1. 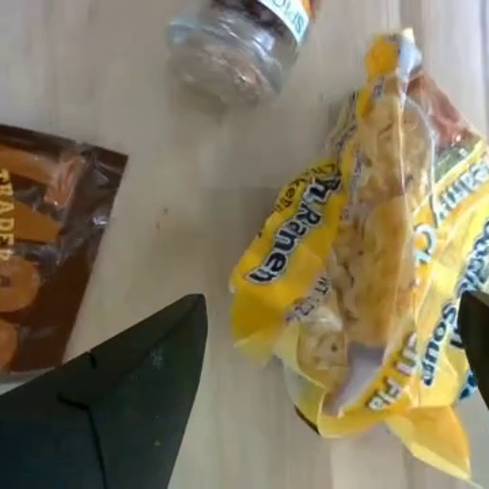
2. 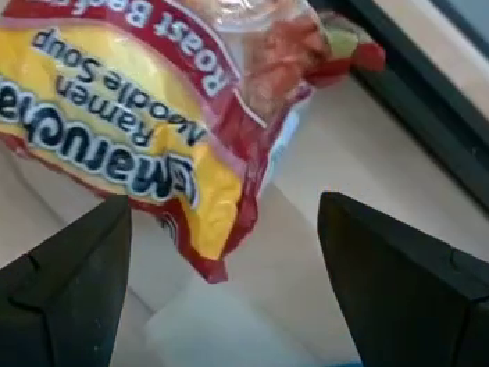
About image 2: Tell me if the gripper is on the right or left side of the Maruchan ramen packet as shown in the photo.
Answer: right
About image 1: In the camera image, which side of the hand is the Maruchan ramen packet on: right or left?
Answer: right
